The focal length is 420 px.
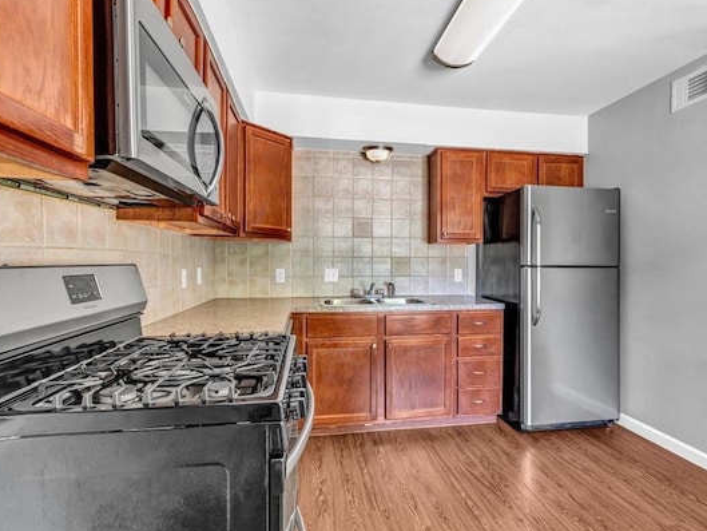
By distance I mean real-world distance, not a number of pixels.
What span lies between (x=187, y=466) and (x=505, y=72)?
270 centimetres

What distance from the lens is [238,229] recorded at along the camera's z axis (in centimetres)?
232

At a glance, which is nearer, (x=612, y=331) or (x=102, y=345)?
(x=102, y=345)

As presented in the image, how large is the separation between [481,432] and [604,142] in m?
2.36

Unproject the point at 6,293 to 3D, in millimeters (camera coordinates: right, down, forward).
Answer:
(-737, 60, 933)

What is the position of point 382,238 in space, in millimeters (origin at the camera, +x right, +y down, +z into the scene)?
(249, -221, 3458)

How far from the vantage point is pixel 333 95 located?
119 inches

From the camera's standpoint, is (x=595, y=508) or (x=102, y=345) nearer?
(x=102, y=345)

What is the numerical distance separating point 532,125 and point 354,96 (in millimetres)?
1450

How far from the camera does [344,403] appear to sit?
280 cm

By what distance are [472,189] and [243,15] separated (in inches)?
77.4

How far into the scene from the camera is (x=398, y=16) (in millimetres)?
2034

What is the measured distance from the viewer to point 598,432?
9.21 feet

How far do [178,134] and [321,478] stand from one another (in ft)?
6.20

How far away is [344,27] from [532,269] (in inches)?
74.4

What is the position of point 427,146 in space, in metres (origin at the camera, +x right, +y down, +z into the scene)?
(0.57, -0.91, 3.18)

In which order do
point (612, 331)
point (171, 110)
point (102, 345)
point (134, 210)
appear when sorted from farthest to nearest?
point (612, 331), point (134, 210), point (102, 345), point (171, 110)

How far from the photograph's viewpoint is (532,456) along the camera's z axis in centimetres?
245

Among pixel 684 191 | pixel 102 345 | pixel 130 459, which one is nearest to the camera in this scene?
pixel 130 459

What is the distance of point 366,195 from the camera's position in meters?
3.44

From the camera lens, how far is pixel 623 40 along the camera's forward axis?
2.19 meters

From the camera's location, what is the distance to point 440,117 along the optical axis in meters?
3.16

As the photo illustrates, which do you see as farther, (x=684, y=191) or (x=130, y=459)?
(x=684, y=191)
